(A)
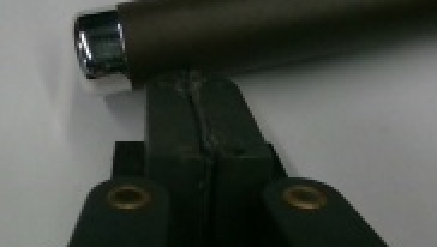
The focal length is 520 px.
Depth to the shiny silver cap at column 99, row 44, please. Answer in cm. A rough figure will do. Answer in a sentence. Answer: The z-distance from the camera to the shiny silver cap at column 99, row 44 is 9 centimeters.
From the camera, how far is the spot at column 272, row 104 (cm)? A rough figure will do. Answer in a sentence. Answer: The z-distance from the camera to the spot at column 272, row 104 is 12 centimeters.
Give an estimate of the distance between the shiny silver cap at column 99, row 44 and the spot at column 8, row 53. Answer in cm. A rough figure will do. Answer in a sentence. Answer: The Euclidean distance from the shiny silver cap at column 99, row 44 to the spot at column 8, row 53 measures 4 centimeters.
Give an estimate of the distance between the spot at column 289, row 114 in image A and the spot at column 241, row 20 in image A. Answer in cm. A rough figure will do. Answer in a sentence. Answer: The estimated distance from the spot at column 241, row 20 in image A to the spot at column 289, row 114 in image A is 3 centimeters.
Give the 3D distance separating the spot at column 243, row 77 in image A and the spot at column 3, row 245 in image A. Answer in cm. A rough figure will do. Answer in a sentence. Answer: Between the spot at column 243, row 77 in image A and the spot at column 3, row 245 in image A, the distance is 6 centimeters.
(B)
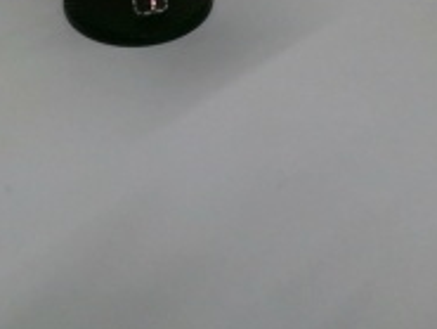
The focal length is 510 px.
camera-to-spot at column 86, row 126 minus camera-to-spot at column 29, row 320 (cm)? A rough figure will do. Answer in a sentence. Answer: With the spot at column 29, row 320 set to zero depth, the spot at column 86, row 126 sits at 6 centimeters.
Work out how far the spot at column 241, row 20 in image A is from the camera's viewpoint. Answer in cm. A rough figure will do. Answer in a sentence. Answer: Relative to the camera, the spot at column 241, row 20 in image A sits at a depth of 10 centimeters.
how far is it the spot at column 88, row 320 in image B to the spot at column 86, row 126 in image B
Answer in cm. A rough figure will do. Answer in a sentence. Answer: distance from the spot at column 88, row 320 in image B to the spot at column 86, row 126 in image B is roughly 9 centimeters
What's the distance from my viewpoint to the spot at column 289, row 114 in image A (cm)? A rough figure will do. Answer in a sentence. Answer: The camera is separated from the spot at column 289, row 114 in image A by 12 centimeters.
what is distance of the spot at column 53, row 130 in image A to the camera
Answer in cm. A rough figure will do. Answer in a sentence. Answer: The spot at column 53, row 130 in image A appears at a camera distance of 11 centimeters.
